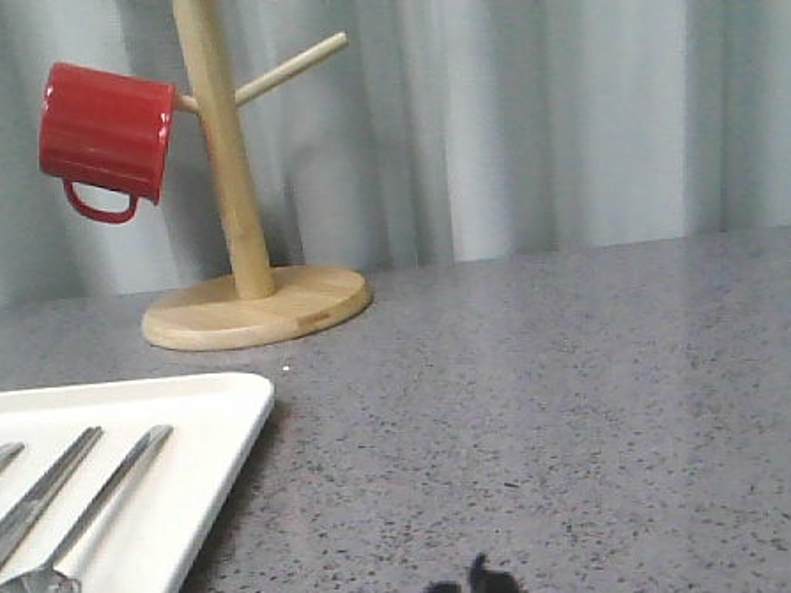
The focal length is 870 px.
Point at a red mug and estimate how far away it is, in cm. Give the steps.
Location: (107, 135)
Opposite edges: (94, 186), (116, 75)
Size in pixels = sqrt((116 - 94)^2 + (186 - 75)^2) = 113 px
Real size: about 6.4 cm
Distance from the camera = focal length * real size / size in pixels = 870 * 6.4 / 113 = 49.3 cm
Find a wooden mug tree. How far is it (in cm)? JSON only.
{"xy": [241, 231], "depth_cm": 56.4}
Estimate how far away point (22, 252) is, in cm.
67.7
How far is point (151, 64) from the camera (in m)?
0.607
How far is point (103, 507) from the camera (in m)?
0.352
